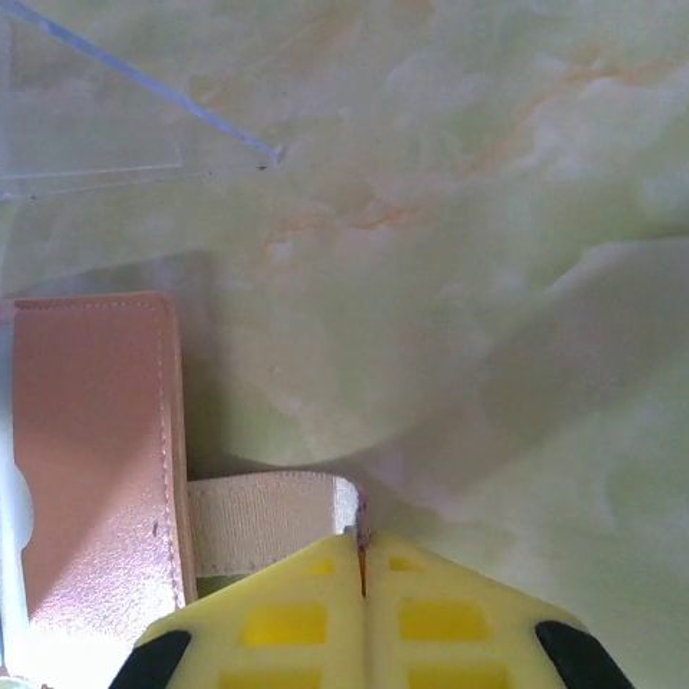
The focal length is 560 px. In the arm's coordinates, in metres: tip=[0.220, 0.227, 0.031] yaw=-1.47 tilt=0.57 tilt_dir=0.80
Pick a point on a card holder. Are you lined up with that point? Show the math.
Card holder: at (96, 460)
Where the gripper would land: (400, 526)
Offset right in the picture ≈ -0.057 m
Offset up in the picture ≈ 0.015 m
Picture right, in the arm's axes = (cos(yaw), sin(yaw)) = (cos(-1.47), sin(-1.47)) = (0.101, -0.995)
Picture up, in the arm's axes = (-sin(yaw), cos(yaw)) = (0.995, 0.101)
Move = offset right × picture right + offset up × picture up = -0.057 × (0.101, -0.995) + 0.015 × (0.995, 0.101) = (0.009, 0.058) m
Goal = tip + move = (0.220, 0.227) + (0.009, 0.058) = (0.229, 0.285) m
Length of the move = √(0.009² + 0.058²) = 0.059 m
Lined up (within 0.02 m)? 0.059 ≥ 0.02, so no
